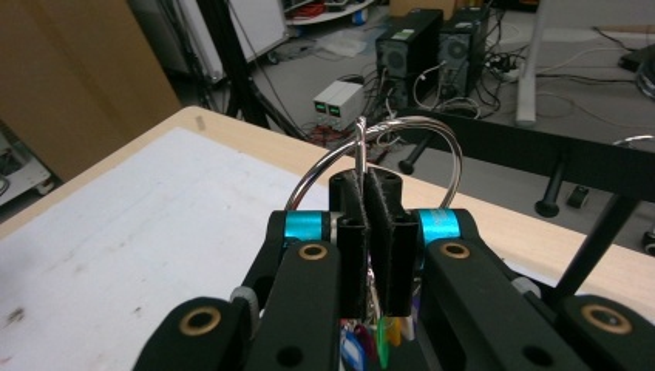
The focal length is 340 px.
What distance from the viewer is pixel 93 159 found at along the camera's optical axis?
1.791 metres

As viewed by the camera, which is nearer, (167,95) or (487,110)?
(487,110)

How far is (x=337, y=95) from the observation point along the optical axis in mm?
1674

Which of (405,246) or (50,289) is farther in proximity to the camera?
(50,289)

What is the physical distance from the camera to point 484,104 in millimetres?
1628

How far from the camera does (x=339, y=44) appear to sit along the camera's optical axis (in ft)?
8.347

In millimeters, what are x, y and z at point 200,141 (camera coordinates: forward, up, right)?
(594, 77, -225)

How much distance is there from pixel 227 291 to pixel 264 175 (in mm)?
183

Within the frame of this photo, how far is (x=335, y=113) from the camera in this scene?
164.8cm

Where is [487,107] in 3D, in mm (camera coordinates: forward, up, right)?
(1610, 374, 772)

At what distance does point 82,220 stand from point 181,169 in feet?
0.513

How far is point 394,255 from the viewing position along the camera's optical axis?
0.081 meters

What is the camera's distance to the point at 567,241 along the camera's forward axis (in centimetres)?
33.6

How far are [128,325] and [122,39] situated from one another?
5.894ft

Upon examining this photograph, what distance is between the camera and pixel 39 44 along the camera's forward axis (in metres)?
1.459

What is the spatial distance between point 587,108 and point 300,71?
1.660m

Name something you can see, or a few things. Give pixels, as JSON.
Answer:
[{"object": "tags", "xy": [383, 343]}]

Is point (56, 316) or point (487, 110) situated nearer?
point (56, 316)
